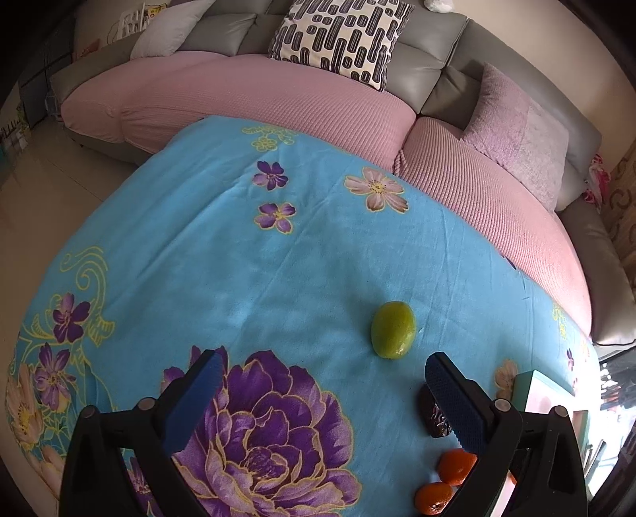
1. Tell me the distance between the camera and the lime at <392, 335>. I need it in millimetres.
roughly 187 mm
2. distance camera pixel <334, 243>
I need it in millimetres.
roughly 240 mm
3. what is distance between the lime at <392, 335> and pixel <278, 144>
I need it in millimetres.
roughly 274 mm
